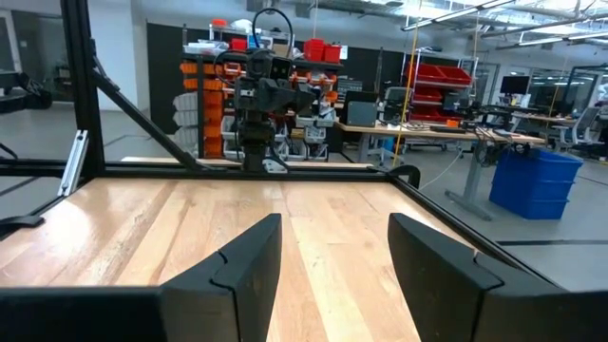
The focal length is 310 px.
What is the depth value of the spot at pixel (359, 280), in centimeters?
~40.5cm

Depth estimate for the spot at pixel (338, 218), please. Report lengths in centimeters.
~58.7cm

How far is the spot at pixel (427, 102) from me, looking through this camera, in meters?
~4.898m

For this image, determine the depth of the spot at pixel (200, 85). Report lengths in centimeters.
~256.1cm

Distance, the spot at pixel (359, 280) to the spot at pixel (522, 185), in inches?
~124.7in

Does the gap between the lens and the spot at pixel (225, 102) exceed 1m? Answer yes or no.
yes

